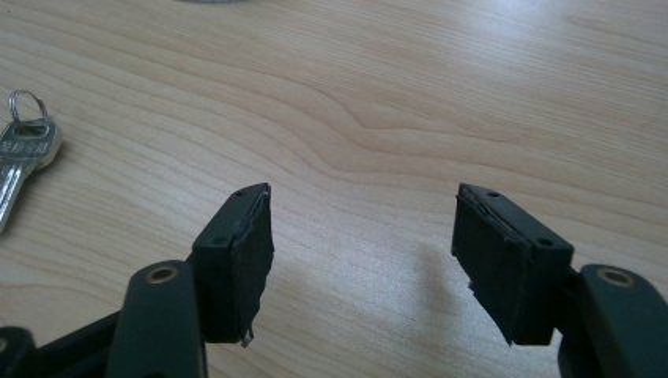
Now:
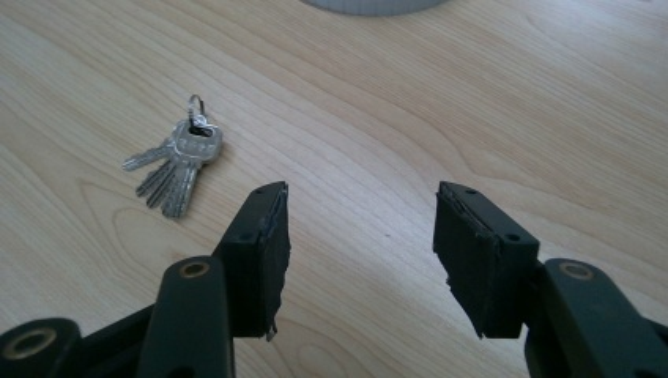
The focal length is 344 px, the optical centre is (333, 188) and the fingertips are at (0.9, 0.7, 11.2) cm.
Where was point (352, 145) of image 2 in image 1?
[222, 122]
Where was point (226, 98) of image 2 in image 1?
[76, 98]
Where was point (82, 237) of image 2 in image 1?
out of view
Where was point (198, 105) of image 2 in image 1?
[34, 106]
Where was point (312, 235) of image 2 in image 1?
[175, 228]
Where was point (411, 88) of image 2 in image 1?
[287, 57]
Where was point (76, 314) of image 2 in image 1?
out of view
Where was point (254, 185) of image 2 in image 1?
[104, 184]
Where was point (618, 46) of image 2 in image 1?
out of view
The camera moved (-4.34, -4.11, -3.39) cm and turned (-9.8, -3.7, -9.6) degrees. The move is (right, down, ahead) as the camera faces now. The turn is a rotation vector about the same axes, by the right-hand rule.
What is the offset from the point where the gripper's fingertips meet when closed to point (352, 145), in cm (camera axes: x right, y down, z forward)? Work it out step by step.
Match in image 1: (222, 122)
Lens distortion: small
Without the rotation = (222, 122) rotated by (9.8, 3.7, 9.6) degrees = (259, 44)
Shift in y = 44 − 145 = -101 px
Pixels from centre = 44 − 188 = -144 px
Depth = (focal length × move down − pixels from centre × move ahead) / shift = (344 × (-4.11) − (-144) × (-3.39)) / (-101) = (-1413.84 − 488.16) / (-101) = -1902 / (-101) = 18.8 cm
Right of the camera = (x − centre x) × depth / focal length = (352 − 333) × 18.8 / 344 = 1.0 cm
Down from the camera = (y − centre y) × depth / focal length = (145 − 188) × 18.8 / 344 = -2.4 cm
Offset = (right, down, depth) − fingertips = (1.0, -2.4, 18.8) − (0.9, 0.7, 11.2) = (0.1, -3.1, 7.6) cm
Between the fingers? no
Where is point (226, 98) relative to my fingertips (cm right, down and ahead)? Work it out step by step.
Match in image 1: (76, 98)
Lens distortion: small
Without the rotation = (76, 98) rotated by (9.8, 3.7, 9.6) degrees = (116, -5)
Shift in x = 116 − 226 = -110 px
Pixels from centre = 116 − 333 = -217 px
Depth = (focal length × move right − pixels from centre × move ahead) / shift = (344 × (-4.34) − (-217) × (-3.39)) / (-110) = (-1492.96 − 735.63) / (-110) = -2228.59 / (-110) = 20.3 cm
Right of the camera = (x − centre x) × depth / focal length = (226 − 333) × 20.3 / 344 = -6.3 cm
Down from the camera = (y − centre y) × depth / focal length = (98 − 188) × 20.3 / 344 = -5.3 cm
Offset = (right, down, depth) − fingertips = (-6.3, -5.3, 20.3) − (0.9, 0.7, 11.2) = (-7.2, -6.0, 9.1) cm
Between the fingers? no
